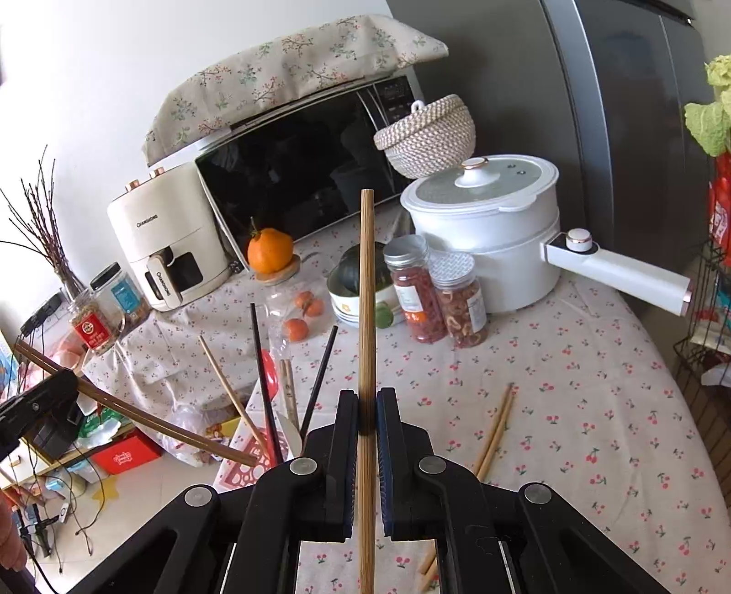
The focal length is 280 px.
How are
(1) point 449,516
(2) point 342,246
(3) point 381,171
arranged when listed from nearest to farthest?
(1) point 449,516, (3) point 381,171, (2) point 342,246

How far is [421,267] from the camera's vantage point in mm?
425

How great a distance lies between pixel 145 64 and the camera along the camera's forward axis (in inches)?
23.32

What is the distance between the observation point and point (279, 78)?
48.8 centimetres

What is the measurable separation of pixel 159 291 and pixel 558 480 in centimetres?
79.2

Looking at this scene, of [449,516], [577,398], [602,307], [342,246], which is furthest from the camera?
[342,246]

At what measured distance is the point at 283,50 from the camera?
46.4 cm

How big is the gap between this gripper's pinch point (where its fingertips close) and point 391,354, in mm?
369

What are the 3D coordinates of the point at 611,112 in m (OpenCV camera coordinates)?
(0.427, -0.340, 0.392)

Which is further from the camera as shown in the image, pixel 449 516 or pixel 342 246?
pixel 342 246

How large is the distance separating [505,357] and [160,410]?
0.826m

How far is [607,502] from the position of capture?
213 millimetres

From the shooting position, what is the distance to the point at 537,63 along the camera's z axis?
44.6 centimetres

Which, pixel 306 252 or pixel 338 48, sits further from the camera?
pixel 306 252

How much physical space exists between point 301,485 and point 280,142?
627mm

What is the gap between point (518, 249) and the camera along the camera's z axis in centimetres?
39.8

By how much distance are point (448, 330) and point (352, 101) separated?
47.2 centimetres

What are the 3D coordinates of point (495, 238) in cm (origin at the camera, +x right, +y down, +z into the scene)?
(16.0, -8.6, 39.2)

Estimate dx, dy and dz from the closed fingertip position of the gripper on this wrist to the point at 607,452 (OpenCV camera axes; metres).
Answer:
(0.245, 0.112, 0.124)

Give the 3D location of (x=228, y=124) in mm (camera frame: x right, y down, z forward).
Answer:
(-243, -322, 491)

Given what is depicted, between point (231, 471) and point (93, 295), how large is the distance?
0.646m

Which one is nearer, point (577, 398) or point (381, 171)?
point (577, 398)

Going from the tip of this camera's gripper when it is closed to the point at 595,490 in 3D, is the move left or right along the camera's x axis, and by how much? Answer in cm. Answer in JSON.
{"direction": "right", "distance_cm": 21.8}

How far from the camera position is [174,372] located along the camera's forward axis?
0.693 meters

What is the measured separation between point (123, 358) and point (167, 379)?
0.129m

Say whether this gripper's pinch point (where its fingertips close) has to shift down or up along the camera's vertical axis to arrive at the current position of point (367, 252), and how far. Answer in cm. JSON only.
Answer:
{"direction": "up", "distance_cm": 6.2}

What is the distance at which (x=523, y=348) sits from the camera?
413mm
